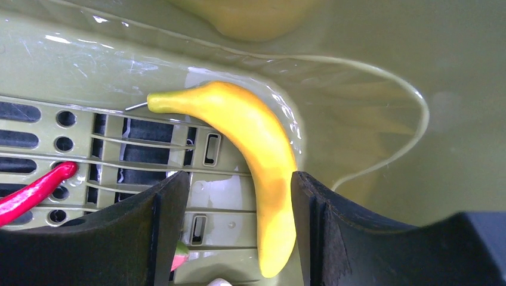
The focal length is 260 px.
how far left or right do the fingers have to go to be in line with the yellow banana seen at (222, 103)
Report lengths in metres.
Left by 0.010 metres.
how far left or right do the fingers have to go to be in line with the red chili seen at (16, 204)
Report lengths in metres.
Left by 0.123 metres.
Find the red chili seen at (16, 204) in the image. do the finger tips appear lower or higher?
Higher.
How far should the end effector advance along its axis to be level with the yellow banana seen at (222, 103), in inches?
Approximately 1.6 inches.
